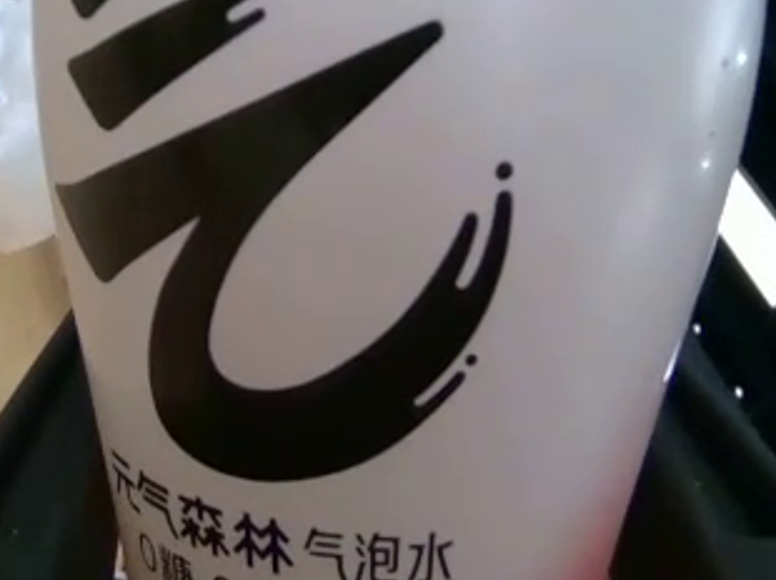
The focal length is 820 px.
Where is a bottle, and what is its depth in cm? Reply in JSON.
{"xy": [399, 76], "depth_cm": 5.8}
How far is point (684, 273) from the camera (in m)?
0.072
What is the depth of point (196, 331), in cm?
7.0
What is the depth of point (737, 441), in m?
0.088
